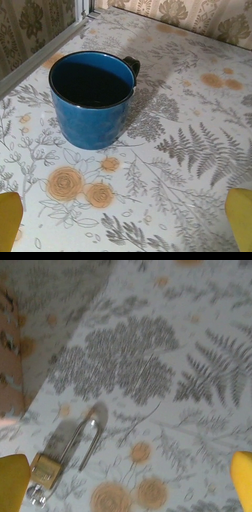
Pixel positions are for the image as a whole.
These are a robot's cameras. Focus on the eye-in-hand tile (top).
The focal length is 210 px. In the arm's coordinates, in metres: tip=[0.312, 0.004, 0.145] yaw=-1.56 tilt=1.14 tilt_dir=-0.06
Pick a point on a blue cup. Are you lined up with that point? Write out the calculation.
Blue cup: pixel (91, 99)
Going straight down, the gripper lands at: (103, 248)
Offset right in the image ≈ -0.025 m
Offset up in the image ≈ 0.175 m
Image right, in the arm's axes = (cos(yaw), sin(yaw)) = (cos(-1.56), sin(-1.56)) = (0.011, -1.000)
Image up, in the arm's axes = (-sin(yaw), cos(yaw)) = (1.000, 0.011)
Move = offset right * image right + offset up * image up = -0.025 * (0.011, -1.000) + 0.175 * (1.000, 0.011) = (0.175, 0.027) m
Goal = tip + move = (0.312, 0.004) + (0.175, 0.027) = (0.487, 0.031) m
Distance to move = sqrt(0.175^2 + 0.027^2) = 0.177 m
Lined up (within 0.02 m)? 0.177 >= 0.02, so no
